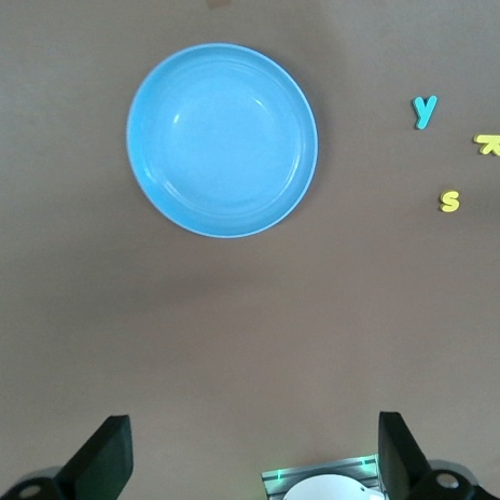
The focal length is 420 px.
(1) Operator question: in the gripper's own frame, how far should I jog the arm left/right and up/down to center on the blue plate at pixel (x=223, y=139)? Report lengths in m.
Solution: left: 0.055m, up: 0.170m
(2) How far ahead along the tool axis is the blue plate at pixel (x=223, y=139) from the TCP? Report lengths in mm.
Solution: ~302mm
